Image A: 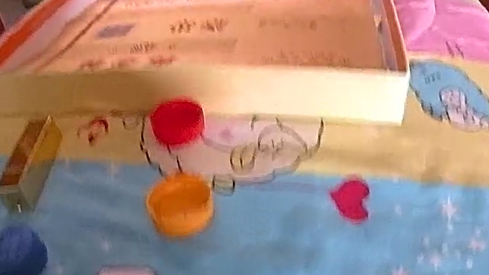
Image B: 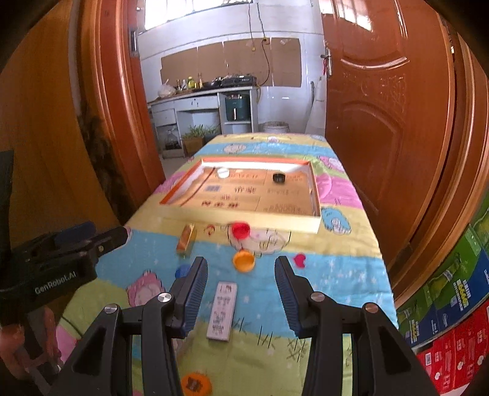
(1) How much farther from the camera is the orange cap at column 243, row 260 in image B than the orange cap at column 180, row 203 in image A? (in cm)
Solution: 5.5 cm
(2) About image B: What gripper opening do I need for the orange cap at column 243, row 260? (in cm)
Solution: 3.3 cm
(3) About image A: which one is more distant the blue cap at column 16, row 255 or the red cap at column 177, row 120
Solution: the red cap
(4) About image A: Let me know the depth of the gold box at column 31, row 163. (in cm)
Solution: 22.6 cm
